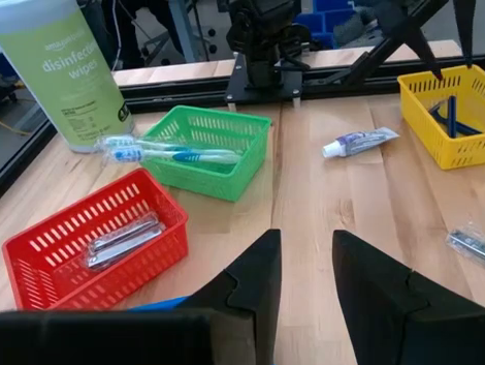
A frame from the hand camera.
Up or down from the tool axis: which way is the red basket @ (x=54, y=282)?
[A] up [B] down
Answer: [B]
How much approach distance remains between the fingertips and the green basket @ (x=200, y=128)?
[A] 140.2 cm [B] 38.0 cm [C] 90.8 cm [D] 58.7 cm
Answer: [B]
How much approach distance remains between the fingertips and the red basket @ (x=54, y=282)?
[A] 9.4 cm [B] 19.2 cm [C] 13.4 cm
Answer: [B]
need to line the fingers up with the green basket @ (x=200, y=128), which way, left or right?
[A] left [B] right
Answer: [A]
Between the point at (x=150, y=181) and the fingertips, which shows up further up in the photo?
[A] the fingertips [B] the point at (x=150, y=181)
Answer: [B]
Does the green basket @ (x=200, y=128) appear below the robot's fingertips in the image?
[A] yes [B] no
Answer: [B]
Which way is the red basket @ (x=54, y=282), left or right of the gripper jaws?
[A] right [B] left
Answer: [B]
